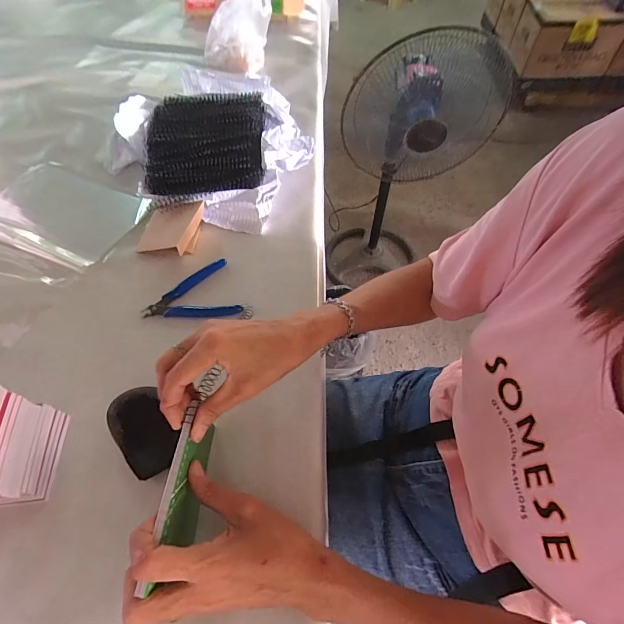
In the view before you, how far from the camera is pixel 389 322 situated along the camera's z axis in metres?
0.399

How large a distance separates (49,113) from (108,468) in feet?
2.320

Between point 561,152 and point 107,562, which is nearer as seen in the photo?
point 561,152

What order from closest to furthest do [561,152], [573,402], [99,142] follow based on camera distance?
[573,402] < [561,152] < [99,142]

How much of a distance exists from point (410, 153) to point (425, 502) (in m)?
0.796

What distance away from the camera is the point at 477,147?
92.2 centimetres

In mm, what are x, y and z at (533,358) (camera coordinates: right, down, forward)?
(163, 34, 263)

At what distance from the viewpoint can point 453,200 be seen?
1.581 m

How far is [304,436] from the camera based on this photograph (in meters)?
0.361

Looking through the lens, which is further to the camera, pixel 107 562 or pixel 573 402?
pixel 107 562

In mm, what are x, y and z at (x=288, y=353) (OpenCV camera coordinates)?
(-21, 35, 307)

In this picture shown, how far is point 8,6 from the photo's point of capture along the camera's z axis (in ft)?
3.169

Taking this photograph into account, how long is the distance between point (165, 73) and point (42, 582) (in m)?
0.846

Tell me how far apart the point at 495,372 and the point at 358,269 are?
3.696 feet

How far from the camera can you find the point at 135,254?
0.488 meters

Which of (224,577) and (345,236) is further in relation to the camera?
(345,236)

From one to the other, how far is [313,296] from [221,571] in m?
0.302

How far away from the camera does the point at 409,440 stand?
0.443m

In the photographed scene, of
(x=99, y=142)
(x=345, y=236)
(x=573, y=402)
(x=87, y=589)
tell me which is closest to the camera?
(x=573, y=402)

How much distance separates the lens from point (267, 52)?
802mm

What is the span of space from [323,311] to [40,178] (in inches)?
22.44

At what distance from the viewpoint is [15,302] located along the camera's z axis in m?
0.437

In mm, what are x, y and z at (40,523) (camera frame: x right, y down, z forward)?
(-247, 192, 324)
